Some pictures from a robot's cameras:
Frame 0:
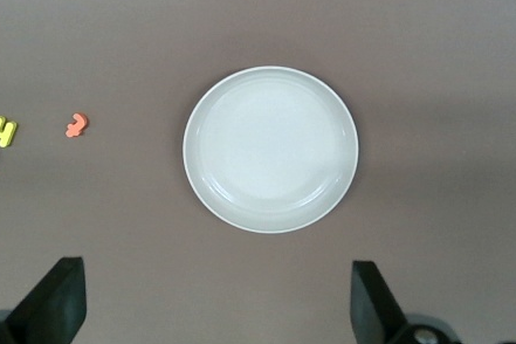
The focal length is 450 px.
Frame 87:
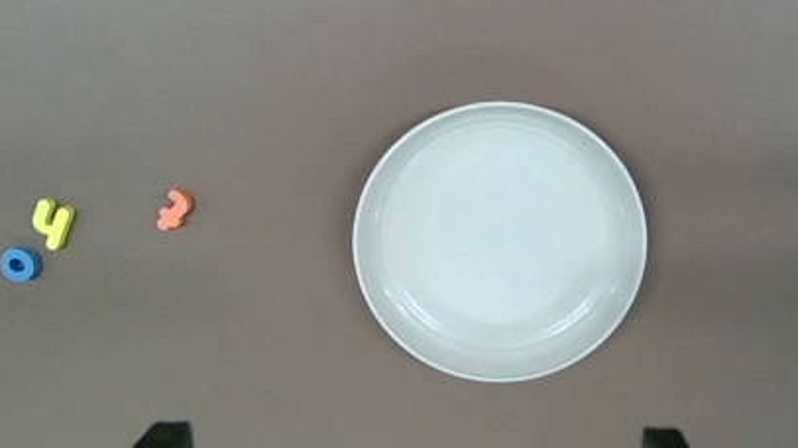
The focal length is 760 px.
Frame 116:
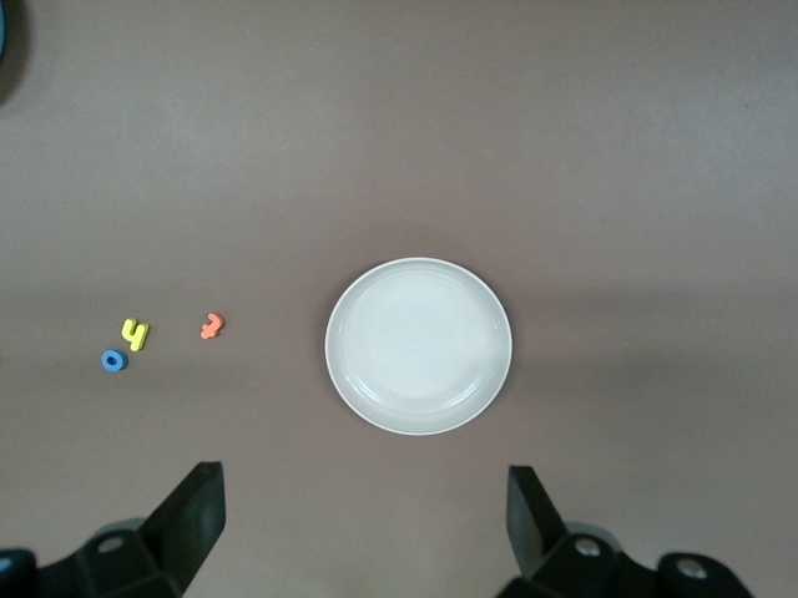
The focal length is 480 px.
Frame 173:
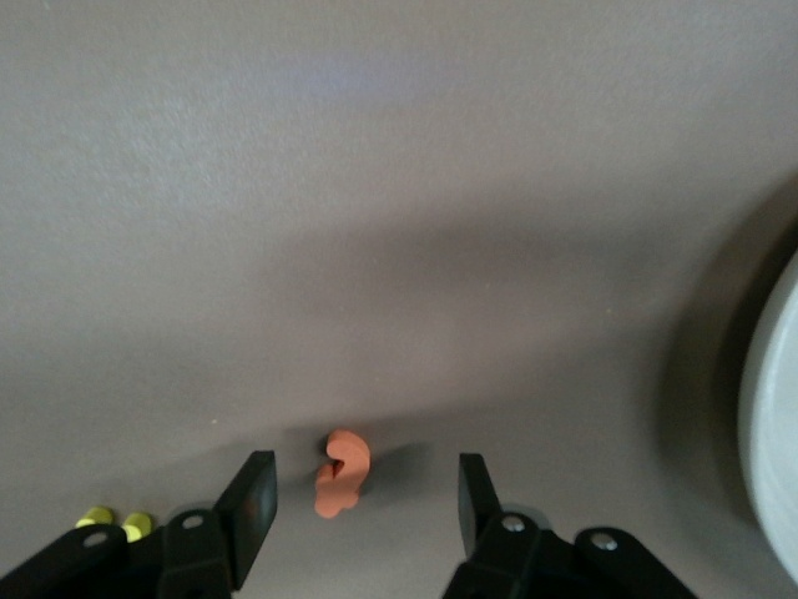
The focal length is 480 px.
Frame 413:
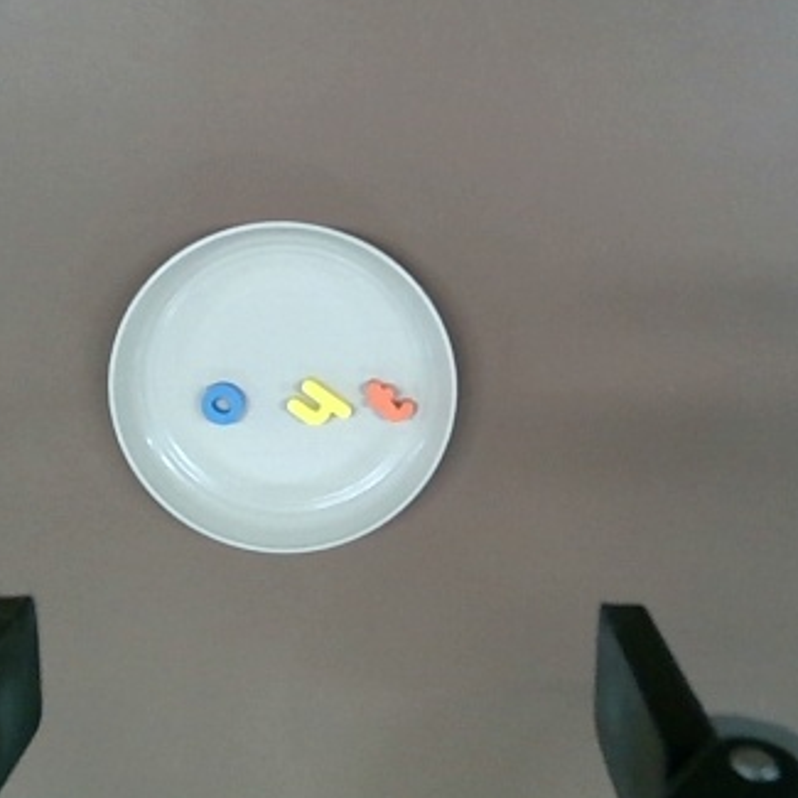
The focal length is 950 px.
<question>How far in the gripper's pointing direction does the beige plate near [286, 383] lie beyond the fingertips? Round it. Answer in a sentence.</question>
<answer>In the gripper's forward direction, the gap from the tips to the beige plate near [286, 383] measures 40 cm.</answer>
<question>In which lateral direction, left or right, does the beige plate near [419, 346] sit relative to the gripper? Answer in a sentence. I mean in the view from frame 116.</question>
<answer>In the photo, the beige plate near [419, 346] is found to the right of the gripper.</answer>
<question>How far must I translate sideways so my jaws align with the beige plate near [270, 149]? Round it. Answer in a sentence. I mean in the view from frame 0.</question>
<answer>The arm's lateral step to align the jaws with the beige plate near [270, 149] is 4 cm right.</answer>
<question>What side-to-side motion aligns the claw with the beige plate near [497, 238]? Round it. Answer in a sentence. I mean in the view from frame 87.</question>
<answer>Centering the tool tip on the beige plate near [497, 238] calls for a sideways translation of 3 cm right.</answer>
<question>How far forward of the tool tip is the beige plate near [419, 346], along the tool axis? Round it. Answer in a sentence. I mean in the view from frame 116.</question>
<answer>Measured along the approach axis, the fingertips are short of the beige plate near [419, 346] by 37 cm.</answer>
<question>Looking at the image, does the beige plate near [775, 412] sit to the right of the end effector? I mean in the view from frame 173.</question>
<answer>yes</answer>
